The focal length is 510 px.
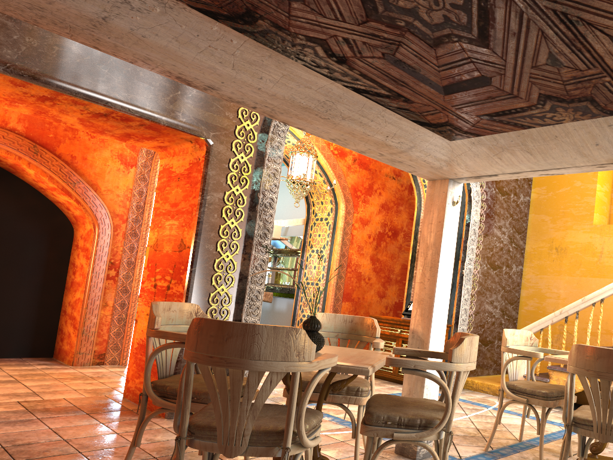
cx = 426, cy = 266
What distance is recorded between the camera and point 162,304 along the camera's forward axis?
353cm

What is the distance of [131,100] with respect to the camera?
4.48m

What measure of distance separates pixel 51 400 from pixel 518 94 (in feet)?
17.5

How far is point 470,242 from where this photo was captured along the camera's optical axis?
8.32 m

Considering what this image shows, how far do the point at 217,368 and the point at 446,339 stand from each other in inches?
239

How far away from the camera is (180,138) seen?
505 centimetres

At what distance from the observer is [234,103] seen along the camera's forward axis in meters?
3.19

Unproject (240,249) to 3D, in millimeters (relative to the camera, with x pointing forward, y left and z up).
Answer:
(5329, 1980, 179)

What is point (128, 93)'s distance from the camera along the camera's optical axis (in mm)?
4449

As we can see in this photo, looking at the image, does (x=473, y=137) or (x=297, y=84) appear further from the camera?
(x=473, y=137)

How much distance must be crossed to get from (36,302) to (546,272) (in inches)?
321

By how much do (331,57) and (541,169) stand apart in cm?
193

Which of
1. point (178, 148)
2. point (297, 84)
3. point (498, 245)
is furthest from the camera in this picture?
point (498, 245)

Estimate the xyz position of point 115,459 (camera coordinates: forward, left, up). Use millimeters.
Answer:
(3687, 2244, -1391)

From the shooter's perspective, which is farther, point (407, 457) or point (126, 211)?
point (126, 211)

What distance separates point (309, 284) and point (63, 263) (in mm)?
4363

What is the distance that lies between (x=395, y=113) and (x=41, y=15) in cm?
186

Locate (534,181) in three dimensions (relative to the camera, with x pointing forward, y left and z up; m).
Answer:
(10.00, -2.03, 1.66)

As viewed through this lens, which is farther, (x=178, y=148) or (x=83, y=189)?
(x=83, y=189)

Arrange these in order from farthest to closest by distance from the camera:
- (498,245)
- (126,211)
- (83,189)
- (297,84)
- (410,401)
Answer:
(498,245) > (126,211) > (83,189) > (410,401) > (297,84)

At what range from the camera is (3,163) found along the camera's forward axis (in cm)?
669

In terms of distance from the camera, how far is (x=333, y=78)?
9.51 ft

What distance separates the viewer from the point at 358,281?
1091cm
